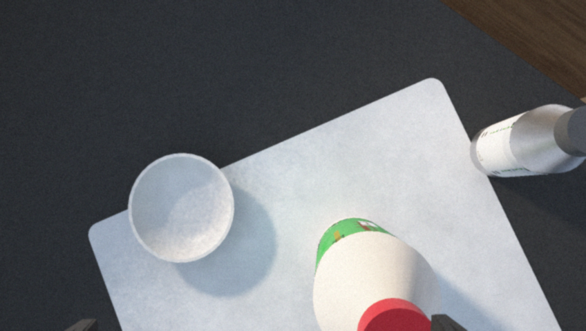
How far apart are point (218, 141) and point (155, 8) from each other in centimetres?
15.2

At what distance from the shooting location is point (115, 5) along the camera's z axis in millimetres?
377

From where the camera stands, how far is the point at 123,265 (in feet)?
1.170

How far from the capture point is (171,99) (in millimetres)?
365

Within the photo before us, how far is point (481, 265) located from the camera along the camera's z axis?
0.330 m

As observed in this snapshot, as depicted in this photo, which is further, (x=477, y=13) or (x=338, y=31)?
(x=477, y=13)

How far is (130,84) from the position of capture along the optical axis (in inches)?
14.56

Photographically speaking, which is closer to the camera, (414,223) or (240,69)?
(414,223)

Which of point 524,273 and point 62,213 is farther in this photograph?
point 62,213

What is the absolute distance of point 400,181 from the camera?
34.1cm

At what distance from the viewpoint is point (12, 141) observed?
37.6cm

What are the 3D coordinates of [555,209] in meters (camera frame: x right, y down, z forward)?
(0.235, 0.039, 0.329)

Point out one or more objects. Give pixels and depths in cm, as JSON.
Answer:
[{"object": "bowl", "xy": [181, 207], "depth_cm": 35.2}, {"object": "bottle", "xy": [371, 278], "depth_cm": 16.9}]

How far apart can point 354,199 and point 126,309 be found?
0.795 feet

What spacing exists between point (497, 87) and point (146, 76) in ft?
1.110

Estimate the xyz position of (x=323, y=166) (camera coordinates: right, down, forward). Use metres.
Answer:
(0.028, 0.001, 0.347)

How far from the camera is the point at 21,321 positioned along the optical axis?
36.2 cm

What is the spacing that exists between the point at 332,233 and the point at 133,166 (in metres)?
0.213
